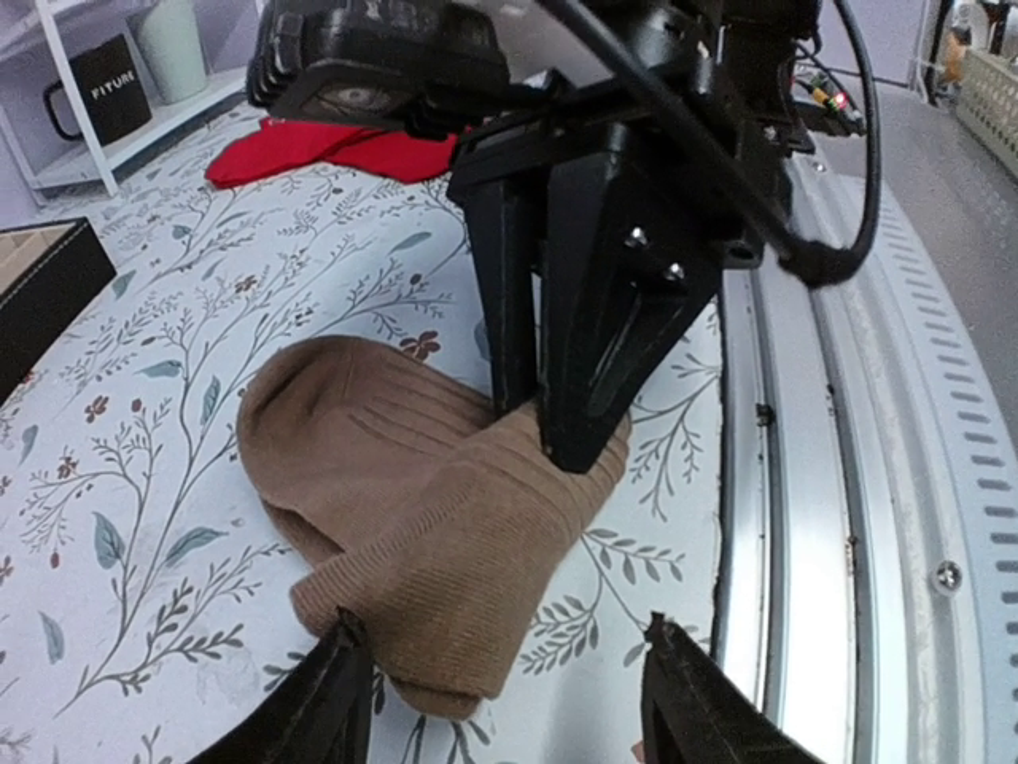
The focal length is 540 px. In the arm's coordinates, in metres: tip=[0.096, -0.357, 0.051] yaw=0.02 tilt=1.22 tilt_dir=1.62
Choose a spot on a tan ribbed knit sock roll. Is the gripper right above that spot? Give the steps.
Tan ribbed knit sock roll: at (347, 425)
Spot straight below the gripper: (516, 679)
Gap right in the image ~ -0.056 m
Gap up in the image ~ 0.084 m
Image right, in the arm's axes = (cos(yaw), sin(yaw)) = (cos(0.02), sin(0.02)) = (1.000, 0.020)
Image up, in the arm's axes = (-sin(yaw), cos(yaw)) = (-0.020, 1.000)
Move = gap right * image right + gap up * image up = -0.056 * (1.000, 0.020) + 0.084 * (-0.020, 1.000) = (-0.058, 0.083) m
Target = tip + move = (0.096, -0.357) + (-0.058, 0.083) = (0.038, -0.274) m
Length of the move = sqrt((-0.058)**2 + 0.083**2) = 0.101 m
Lined up (within 0.02 m)? 0.101 >= 0.02, so no
